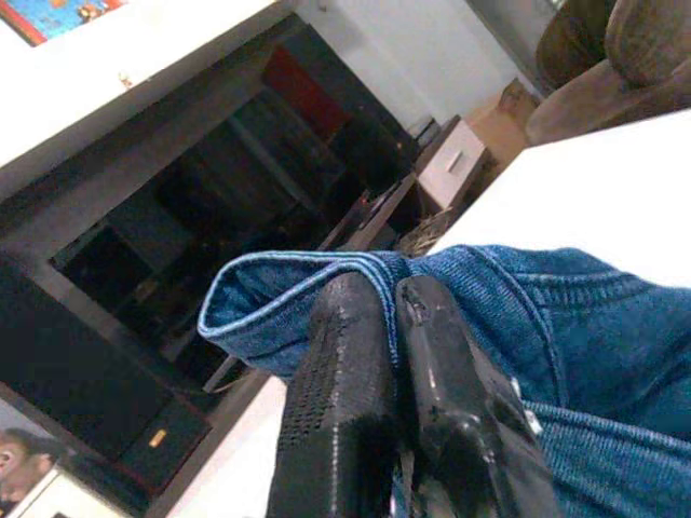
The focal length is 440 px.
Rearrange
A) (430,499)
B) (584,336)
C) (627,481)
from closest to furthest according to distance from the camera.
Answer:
(430,499) → (627,481) → (584,336)

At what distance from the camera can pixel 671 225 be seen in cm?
37.4

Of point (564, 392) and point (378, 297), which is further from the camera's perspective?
point (564, 392)

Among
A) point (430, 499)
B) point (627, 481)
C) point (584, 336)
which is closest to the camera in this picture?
point (430, 499)

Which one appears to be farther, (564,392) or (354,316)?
(564,392)

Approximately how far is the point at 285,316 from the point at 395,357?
0.128ft

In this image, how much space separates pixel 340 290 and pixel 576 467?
63mm

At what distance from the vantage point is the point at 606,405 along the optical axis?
0.425ft

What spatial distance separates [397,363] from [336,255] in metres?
0.033

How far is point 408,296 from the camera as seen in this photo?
8.4 centimetres

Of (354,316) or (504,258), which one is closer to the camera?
(354,316)

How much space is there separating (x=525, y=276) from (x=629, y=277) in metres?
0.042

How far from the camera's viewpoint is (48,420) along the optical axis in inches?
42.66

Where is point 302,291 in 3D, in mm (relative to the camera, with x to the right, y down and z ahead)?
(-11, 7, 104)

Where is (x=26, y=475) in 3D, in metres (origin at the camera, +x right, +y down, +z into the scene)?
(-0.868, 0.573, 1.169)

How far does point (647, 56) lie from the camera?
4.137 feet

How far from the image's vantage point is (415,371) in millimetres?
66

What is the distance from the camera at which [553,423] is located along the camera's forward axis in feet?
0.314

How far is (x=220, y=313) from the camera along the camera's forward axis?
4.92 inches

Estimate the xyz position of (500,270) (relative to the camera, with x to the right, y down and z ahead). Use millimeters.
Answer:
(39, 2, 114)

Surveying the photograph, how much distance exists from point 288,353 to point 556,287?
7.7cm

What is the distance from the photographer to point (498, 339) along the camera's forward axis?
114mm

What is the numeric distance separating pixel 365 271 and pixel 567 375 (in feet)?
0.233
